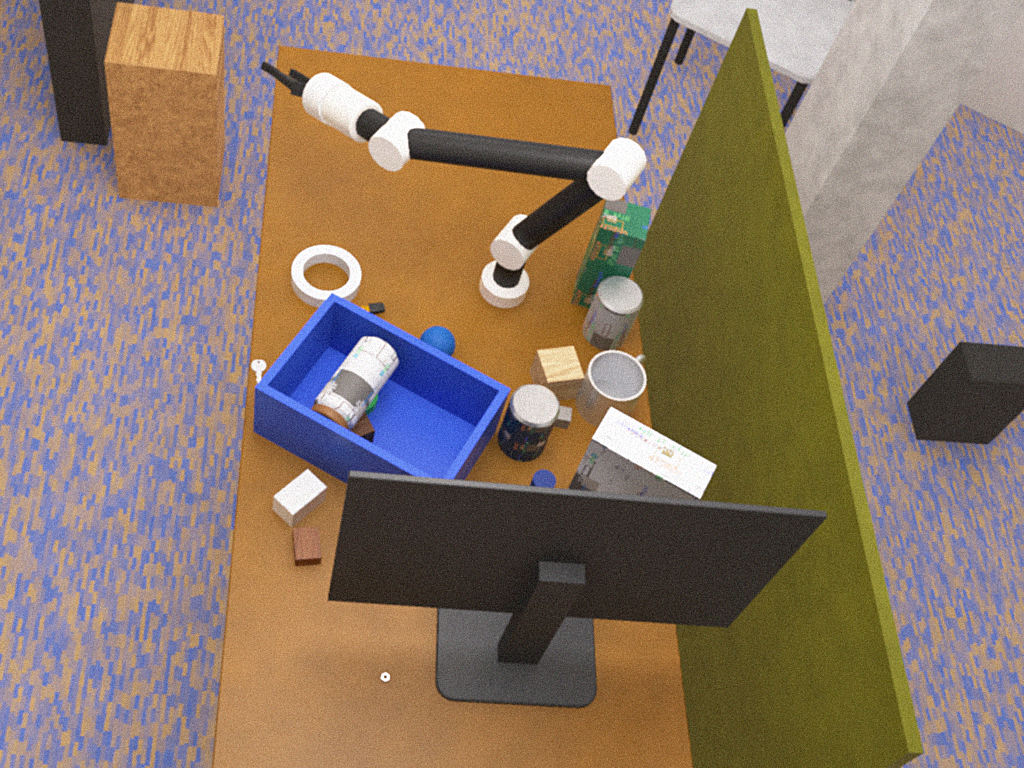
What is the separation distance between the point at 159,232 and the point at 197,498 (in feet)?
2.522

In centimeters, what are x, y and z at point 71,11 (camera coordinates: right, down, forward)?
(-102.8, -87.0, 283.1)

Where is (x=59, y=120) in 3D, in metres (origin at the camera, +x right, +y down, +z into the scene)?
(-1.163, -0.677, 3.118)

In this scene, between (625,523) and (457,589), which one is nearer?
(625,523)

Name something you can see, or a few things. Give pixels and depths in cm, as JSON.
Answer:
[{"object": "box", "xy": [611, 248], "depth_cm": 188.1}]

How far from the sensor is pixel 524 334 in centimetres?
195.6

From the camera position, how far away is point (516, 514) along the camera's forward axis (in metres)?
1.330

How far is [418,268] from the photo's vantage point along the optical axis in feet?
6.521

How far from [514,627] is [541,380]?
1.502 feet

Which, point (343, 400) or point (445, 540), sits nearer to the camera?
point (445, 540)

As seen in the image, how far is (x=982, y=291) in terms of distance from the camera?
354.2 centimetres

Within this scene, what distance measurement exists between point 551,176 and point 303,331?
41.5 cm

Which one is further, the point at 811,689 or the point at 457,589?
the point at 811,689

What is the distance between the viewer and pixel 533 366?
1.896 meters

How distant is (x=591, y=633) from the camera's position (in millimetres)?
1684

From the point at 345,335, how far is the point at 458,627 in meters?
0.474

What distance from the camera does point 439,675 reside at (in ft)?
5.279

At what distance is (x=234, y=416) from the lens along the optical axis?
111.76 inches
